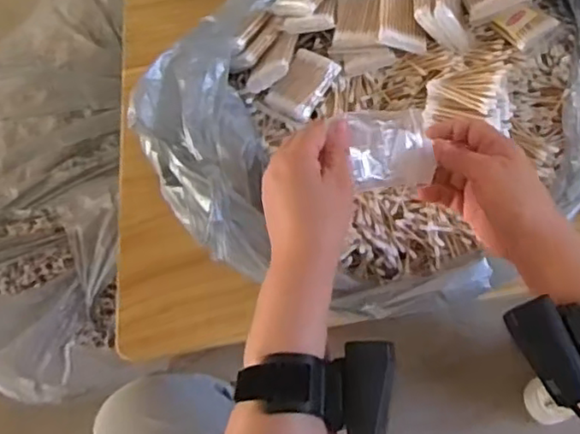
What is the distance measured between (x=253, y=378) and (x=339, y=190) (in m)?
0.142

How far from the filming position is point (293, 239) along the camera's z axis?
1.501 feet

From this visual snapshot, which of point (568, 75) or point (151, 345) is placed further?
point (151, 345)

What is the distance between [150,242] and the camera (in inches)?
29.63

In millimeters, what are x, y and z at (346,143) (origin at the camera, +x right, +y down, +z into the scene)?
(48, -60, 484)

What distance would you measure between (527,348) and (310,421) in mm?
152

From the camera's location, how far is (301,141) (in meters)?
0.472

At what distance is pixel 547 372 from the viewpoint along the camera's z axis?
0.411 metres

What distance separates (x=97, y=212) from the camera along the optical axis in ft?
3.497

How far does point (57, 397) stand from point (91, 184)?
1.123 ft

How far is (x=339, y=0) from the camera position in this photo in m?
0.668

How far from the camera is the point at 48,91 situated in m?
1.275

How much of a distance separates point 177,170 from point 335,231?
242 millimetres

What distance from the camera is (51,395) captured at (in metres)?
1.107

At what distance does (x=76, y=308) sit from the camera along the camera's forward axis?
104.9 cm

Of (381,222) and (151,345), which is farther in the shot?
(151,345)

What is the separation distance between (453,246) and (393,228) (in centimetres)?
6.2

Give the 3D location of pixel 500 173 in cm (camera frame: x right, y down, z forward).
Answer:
(16.8, -3.4, 46.5)

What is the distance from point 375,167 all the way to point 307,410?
196 mm

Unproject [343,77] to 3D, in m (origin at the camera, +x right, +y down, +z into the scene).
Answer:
(0.062, -0.155, 0.665)
